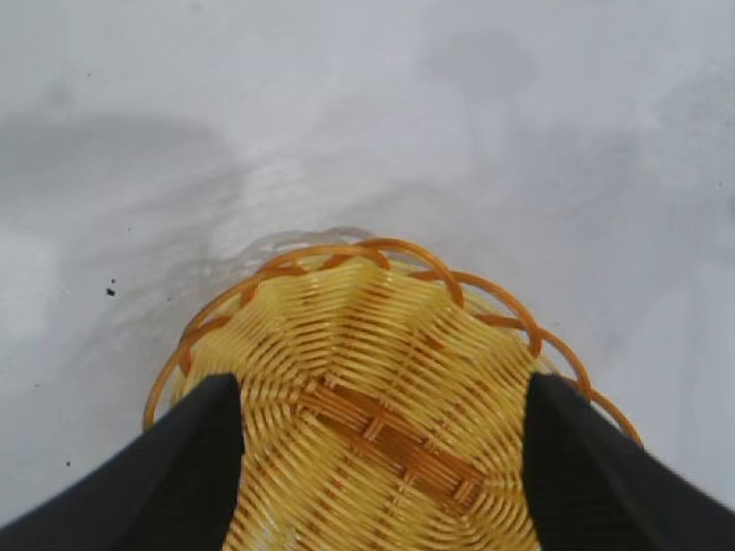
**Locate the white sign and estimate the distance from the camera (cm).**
I don't see a white sign.

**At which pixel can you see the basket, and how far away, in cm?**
[390, 431], 22 centimetres

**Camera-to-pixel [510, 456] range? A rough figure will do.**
23 centimetres

